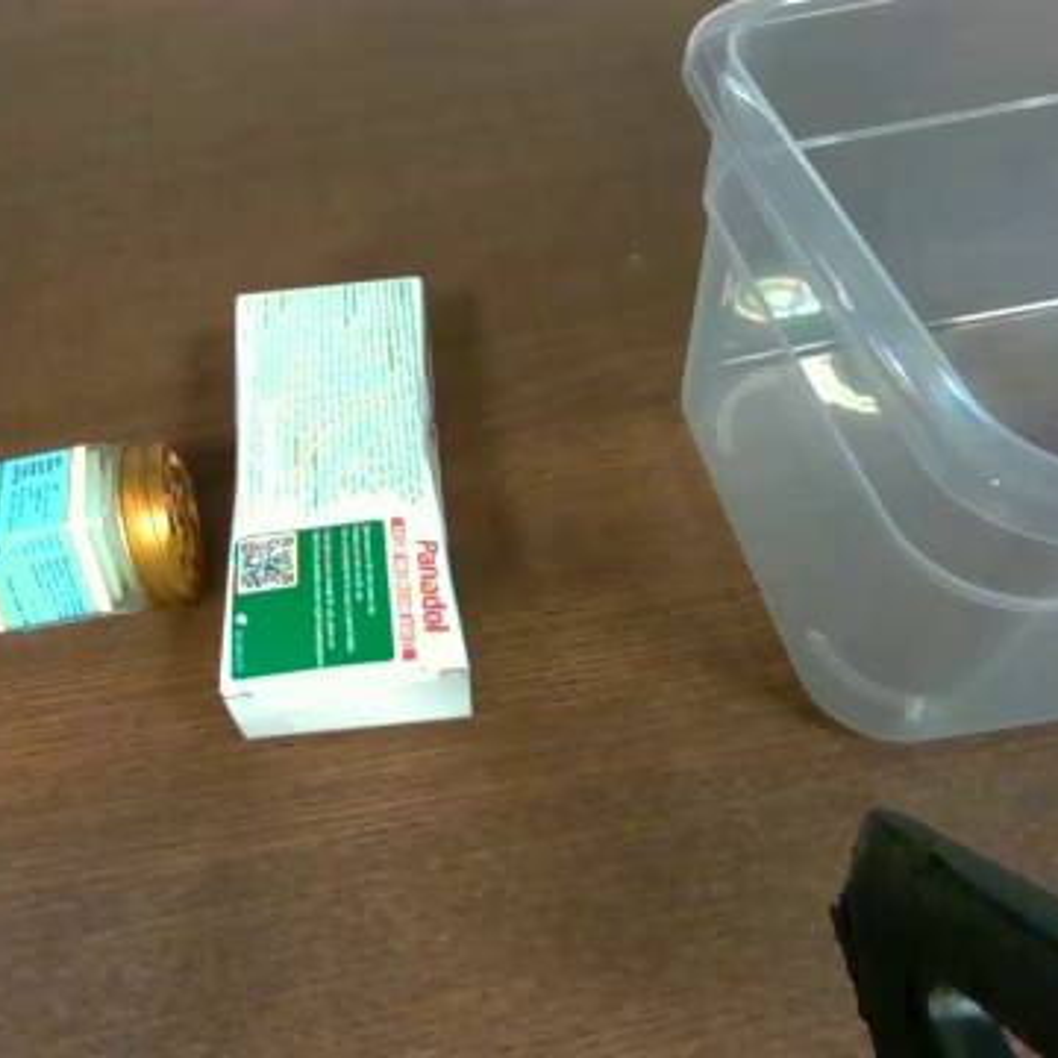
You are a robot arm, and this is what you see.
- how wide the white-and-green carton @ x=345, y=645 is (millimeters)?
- Close to 46 mm.
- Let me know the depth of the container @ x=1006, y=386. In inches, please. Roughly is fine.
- Around 10 in.
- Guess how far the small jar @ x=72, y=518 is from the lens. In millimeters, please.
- About 212 mm from the camera.
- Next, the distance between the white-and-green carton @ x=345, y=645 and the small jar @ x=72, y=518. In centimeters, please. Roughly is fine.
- About 7 cm.
